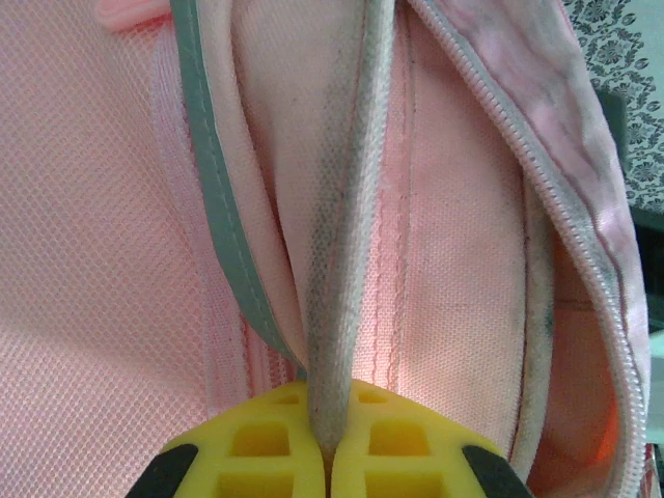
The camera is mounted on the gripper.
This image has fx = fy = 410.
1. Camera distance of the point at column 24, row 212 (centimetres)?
11.0 cm.
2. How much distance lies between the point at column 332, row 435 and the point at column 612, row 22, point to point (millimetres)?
693 mm.
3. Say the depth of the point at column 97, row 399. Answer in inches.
4.4 in.
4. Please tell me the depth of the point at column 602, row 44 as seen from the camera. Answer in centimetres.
55.4 cm.
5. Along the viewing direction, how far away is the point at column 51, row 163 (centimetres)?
11.1 cm.
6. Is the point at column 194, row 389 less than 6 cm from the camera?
No.
